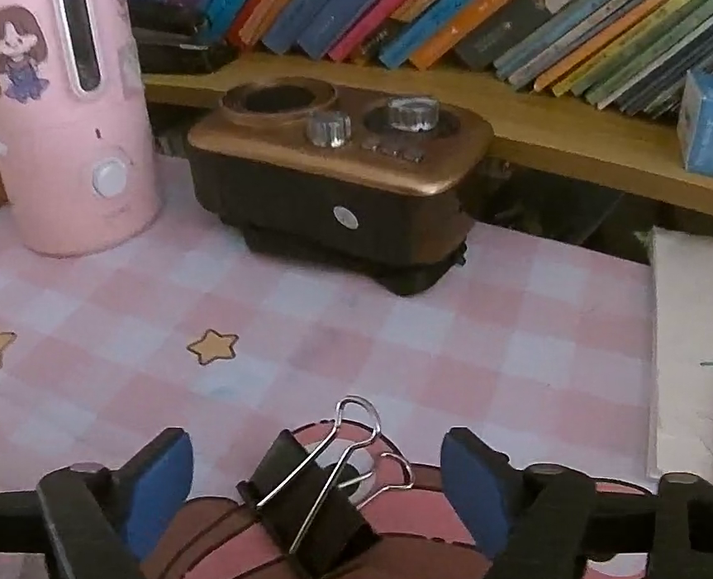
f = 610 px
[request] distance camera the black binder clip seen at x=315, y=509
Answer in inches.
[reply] 6.5 in.
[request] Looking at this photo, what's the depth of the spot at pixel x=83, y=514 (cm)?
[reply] 7.4 cm.
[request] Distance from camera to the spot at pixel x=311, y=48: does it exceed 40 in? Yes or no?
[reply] No.
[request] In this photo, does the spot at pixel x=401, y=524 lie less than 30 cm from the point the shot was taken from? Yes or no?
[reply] Yes.
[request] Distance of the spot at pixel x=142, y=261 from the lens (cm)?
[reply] 28.4 cm.
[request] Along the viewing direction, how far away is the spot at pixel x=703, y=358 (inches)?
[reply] 8.7 in.
